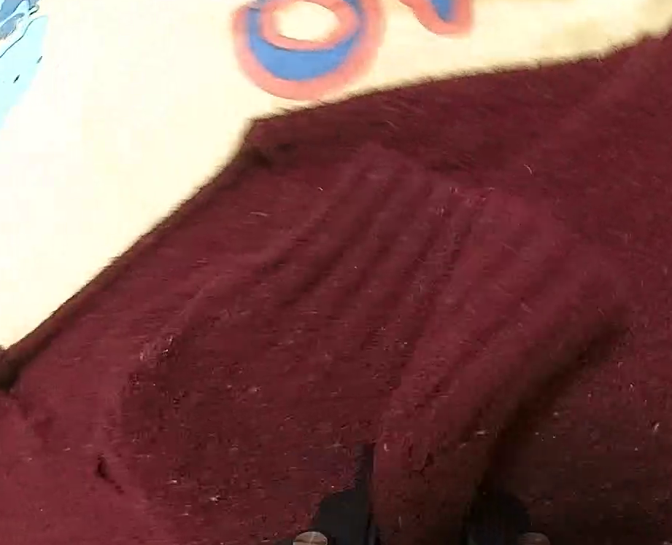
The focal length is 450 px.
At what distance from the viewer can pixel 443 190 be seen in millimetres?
124

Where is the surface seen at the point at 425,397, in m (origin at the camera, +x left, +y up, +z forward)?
(-0.019, -0.028, 0.095)

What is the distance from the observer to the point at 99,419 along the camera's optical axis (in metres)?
0.13

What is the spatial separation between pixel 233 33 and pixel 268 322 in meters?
0.15

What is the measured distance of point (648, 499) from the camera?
0.250 ft

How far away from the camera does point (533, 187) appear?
11.7 centimetres

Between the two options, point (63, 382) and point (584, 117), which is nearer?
point (584, 117)

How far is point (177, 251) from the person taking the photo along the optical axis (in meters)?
0.15

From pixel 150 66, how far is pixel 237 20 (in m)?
0.05

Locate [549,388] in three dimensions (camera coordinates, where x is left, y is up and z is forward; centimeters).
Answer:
(-4.9, -2.6, 9.2)

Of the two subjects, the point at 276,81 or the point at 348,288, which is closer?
the point at 348,288

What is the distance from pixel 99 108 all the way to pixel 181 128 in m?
0.08

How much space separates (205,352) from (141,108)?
13.1 centimetres

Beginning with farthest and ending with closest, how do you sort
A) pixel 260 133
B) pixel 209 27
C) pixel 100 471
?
1. pixel 209 27
2. pixel 260 133
3. pixel 100 471

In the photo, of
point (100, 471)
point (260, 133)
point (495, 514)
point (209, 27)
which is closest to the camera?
point (495, 514)

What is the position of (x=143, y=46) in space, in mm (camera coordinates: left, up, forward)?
(113, 130, 215)

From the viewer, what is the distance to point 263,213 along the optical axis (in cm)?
14.1

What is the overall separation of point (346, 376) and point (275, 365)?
2.0cm

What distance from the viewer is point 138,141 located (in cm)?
17.6

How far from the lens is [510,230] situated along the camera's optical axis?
11.0 cm

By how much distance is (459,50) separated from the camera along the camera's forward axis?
5.73 inches

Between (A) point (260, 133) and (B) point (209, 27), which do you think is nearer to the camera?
(A) point (260, 133)

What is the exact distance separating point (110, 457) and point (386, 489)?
0.09 m
